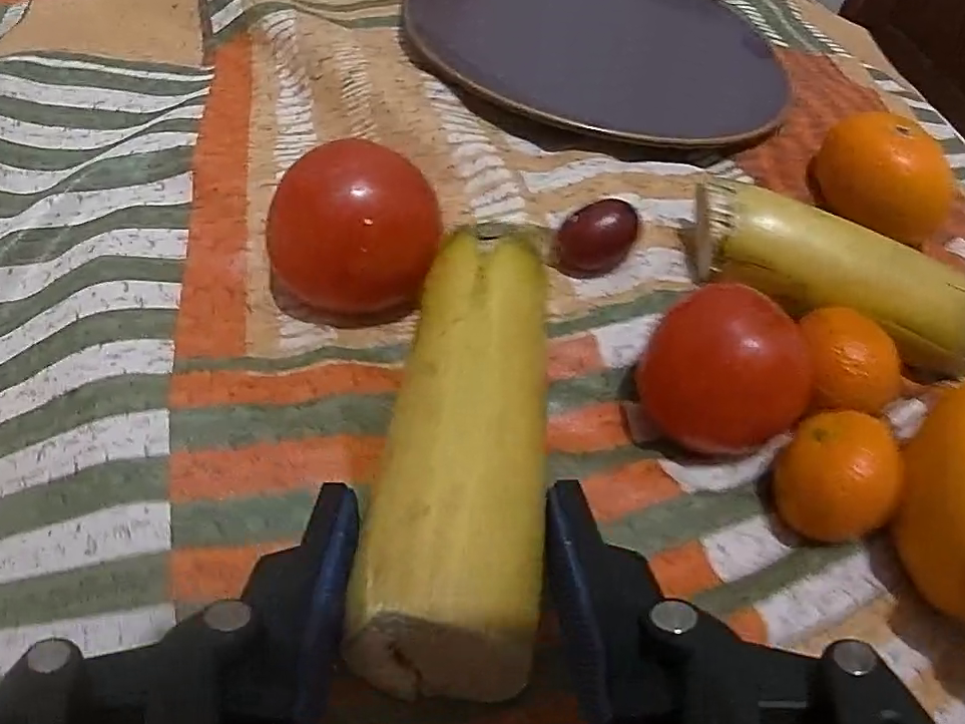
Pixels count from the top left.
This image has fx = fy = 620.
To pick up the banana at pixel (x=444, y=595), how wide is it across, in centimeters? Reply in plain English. Width-wise, the banana at pixel (x=444, y=595) comes in at 3.0 cm.
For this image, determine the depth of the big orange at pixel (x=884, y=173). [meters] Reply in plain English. The distance between the lens and the big orange at pixel (x=884, y=173) is 0.193 m.
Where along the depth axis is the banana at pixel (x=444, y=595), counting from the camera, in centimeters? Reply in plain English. The range from the camera to the banana at pixel (x=444, y=595) is 8.8 cm.
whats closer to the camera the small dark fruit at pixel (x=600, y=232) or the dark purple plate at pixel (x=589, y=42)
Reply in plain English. Comparing the small dark fruit at pixel (x=600, y=232) with the dark purple plate at pixel (x=589, y=42), the nearer to the camera is the small dark fruit.
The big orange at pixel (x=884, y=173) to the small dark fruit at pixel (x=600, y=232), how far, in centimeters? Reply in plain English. distance from the big orange at pixel (x=884, y=173) to the small dark fruit at pixel (x=600, y=232) is roughly 13.0 cm
